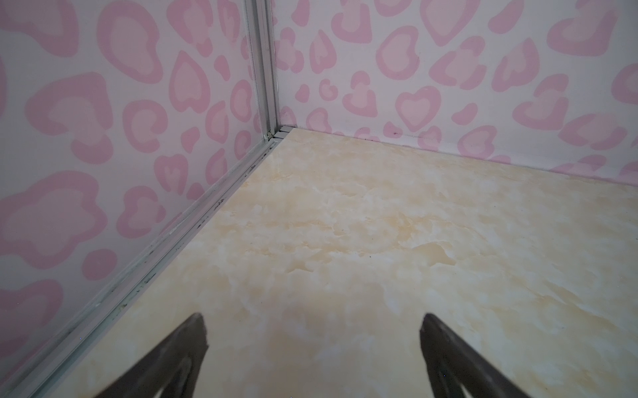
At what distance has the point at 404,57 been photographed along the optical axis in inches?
14.50

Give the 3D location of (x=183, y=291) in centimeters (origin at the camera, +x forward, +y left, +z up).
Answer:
(21.5, 12.3, -8.3)

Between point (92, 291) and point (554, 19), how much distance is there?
649 mm

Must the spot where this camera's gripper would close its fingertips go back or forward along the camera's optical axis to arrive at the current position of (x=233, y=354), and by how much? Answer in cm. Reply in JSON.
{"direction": "forward", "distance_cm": 8.4}

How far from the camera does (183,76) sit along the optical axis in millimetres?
304

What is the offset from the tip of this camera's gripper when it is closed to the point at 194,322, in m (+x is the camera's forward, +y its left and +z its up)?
(-0.006, 0.045, 0.005)

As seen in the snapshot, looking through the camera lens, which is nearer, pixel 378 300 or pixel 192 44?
pixel 378 300

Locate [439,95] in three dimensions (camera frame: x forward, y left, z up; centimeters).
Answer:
(38.1, -22.0, 16.5)

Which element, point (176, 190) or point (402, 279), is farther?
point (176, 190)

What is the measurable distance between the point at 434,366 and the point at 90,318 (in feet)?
1.07

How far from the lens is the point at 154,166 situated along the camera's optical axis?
294mm

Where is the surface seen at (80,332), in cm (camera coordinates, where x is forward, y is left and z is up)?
(22.7, 23.5, -12.8)

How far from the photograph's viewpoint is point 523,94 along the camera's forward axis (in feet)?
1.12

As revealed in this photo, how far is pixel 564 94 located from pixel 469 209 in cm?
22.8

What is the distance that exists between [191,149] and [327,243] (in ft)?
0.82

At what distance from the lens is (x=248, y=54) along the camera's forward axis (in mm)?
414

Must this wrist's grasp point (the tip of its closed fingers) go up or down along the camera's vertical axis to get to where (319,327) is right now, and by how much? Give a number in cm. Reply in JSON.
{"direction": "down", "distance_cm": 5.3}

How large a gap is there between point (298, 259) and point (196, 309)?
0.340ft

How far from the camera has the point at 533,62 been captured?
1.049 feet

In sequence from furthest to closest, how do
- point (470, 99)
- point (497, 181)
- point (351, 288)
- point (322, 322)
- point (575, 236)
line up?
point (470, 99)
point (497, 181)
point (575, 236)
point (351, 288)
point (322, 322)

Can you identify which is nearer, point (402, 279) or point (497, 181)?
point (402, 279)

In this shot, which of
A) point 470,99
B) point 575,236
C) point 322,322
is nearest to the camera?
point 322,322

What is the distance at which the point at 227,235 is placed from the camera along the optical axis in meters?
0.26

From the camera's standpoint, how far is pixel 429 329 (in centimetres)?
8.8

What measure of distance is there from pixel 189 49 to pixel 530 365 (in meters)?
0.47

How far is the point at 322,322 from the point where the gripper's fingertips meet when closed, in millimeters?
114

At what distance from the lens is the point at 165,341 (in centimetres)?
7.7
